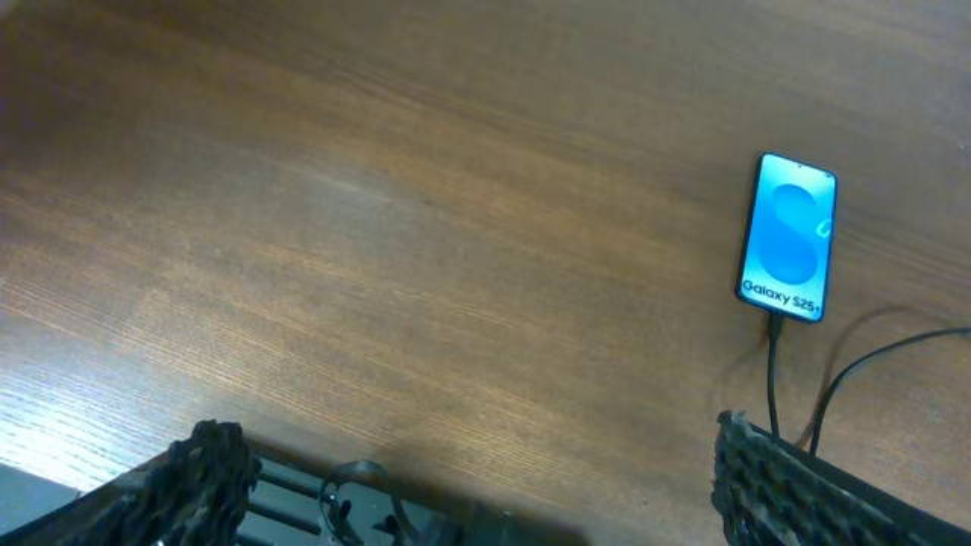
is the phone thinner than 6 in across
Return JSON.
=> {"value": true}
